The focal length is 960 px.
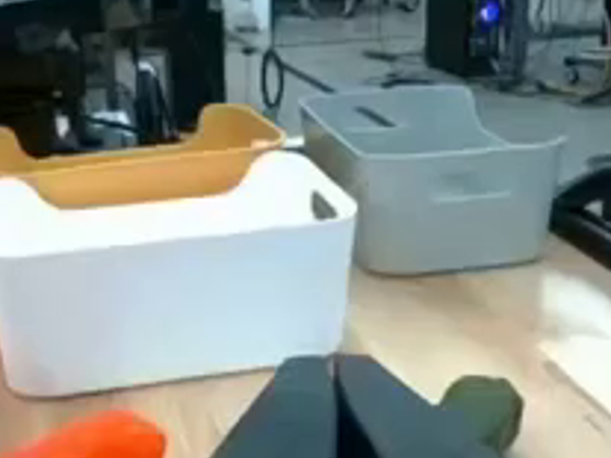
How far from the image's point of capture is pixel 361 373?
0.101m

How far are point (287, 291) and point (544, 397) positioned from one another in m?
0.135

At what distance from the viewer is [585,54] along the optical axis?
17.256ft

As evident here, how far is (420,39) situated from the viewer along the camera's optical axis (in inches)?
214.81

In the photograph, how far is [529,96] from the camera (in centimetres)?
498.8

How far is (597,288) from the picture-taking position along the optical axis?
1.953 feet

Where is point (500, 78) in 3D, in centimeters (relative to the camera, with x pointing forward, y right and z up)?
(523.2, 103.0, 80.3)

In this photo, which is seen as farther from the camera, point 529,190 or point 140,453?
point 529,190

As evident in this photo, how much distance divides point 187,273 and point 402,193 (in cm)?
18.0

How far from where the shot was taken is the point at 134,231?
0.588 meters

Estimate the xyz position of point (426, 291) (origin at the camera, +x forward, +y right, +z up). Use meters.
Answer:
(0.595, 0.073, -0.038)

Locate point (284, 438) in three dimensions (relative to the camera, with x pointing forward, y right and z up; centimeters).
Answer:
(8.3, -0.2, -1.8)

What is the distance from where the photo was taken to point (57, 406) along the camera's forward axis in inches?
18.16

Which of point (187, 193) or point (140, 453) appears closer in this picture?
point (140, 453)

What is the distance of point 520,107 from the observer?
4711 mm

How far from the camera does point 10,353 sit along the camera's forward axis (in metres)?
0.459

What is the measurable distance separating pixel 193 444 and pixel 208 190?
8.36 inches

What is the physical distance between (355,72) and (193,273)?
449.2 cm

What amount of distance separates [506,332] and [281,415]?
0.469 meters

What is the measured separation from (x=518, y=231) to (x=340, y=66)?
4.410 meters
